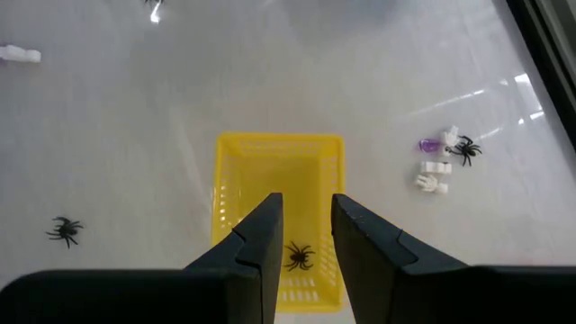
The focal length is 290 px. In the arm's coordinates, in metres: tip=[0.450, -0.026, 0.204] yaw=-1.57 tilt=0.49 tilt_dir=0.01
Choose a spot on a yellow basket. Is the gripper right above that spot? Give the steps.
Yellow basket: pixel (286, 163)
Where the gripper would land: (298, 202)
Gap right in the image ≈ -0.013 m
Gap up in the image ≈ 0.041 m
Image right, in the arm's axes = (cos(yaw), sin(yaw)) = (cos(-1.57), sin(-1.57)) = (0.001, -1.000)
Image up, in the arm's axes = (-sin(yaw), cos(yaw)) = (1.000, 0.001)
Move = gap right × image right + gap up × image up = -0.013 × (0.001, -1.000) + 0.041 × (1.000, 0.001) = (0.041, 0.013) m
Target = tip + move = (0.450, -0.026) + (0.041, 0.013) = (0.491, -0.013) m
Length of the move = √(0.041² + 0.013²) = 0.043 m
Lined up (within 0.02 m)? 0.043 ≥ 0.02, so no
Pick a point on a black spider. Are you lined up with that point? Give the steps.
Black spider: pixel (466, 148)
Where the gripper would land: (298, 202)
Gap right in the image ≈ 0.186 m
Gap up in the image ≈ 0.059 m
Image right, in the arm's axes = (cos(yaw), sin(yaw)) = (cos(-1.57), sin(-1.57)) = (0.001, -1.000)
Image up, in the arm's axes = (-sin(yaw), cos(yaw)) = (1.000, 0.001)
Move = gap right × image right + gap up × image up = 0.186 × (0.001, -1.000) + 0.059 × (1.000, 0.001) = (0.059, -0.186) m
Target = tip + move = (0.450, -0.026) + (0.059, -0.186) = (0.509, -0.212) m
Length of the move = √(0.059² + (-0.186)²) = 0.195 m
Lined up (within 0.02 m)? 0.195 ≥ 0.02, so no
